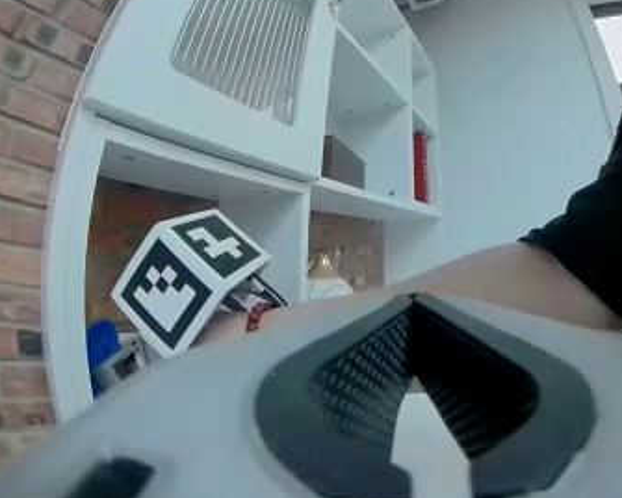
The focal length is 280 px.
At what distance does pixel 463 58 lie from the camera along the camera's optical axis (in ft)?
3.637

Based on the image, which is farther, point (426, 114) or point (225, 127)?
point (426, 114)

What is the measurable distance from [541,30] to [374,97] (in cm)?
116.9

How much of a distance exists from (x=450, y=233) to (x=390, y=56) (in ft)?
2.751

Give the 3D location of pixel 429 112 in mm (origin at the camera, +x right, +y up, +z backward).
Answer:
(452, 528, -941)

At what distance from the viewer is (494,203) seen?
106.5 cm

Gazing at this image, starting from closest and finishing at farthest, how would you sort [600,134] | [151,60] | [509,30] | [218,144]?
[151,60] → [218,144] → [600,134] → [509,30]

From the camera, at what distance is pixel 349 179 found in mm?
579

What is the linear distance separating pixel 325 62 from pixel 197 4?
0.738 feet

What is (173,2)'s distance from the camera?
0.220 m

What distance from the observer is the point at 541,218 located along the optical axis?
935 millimetres

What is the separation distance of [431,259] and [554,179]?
66.8 centimetres

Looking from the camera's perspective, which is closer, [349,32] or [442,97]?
[349,32]

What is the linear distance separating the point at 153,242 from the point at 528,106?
4.770 feet

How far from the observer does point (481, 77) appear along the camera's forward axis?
41.42 inches

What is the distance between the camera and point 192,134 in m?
0.271

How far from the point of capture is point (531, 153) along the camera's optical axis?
3.065 feet

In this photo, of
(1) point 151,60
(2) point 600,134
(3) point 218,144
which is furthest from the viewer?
(2) point 600,134

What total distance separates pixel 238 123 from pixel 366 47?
0.799m

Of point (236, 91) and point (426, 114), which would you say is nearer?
point (236, 91)

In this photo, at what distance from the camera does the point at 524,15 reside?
0.848 metres

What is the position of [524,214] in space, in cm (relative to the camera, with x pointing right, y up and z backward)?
(90.3, 10.0, -98.2)

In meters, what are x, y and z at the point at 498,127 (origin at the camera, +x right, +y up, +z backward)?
(0.863, 0.541, -1.024)
